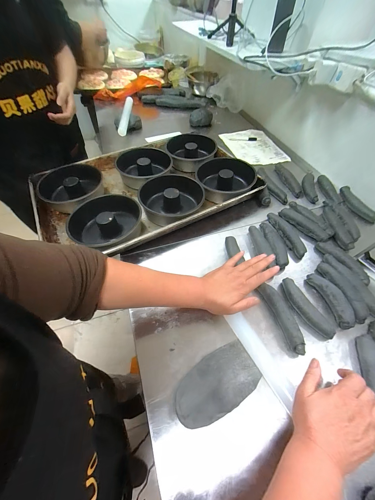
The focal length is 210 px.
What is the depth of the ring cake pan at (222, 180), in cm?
61.4
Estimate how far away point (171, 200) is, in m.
0.534
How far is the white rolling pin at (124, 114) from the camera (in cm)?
87.2
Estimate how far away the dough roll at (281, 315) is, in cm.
39.8
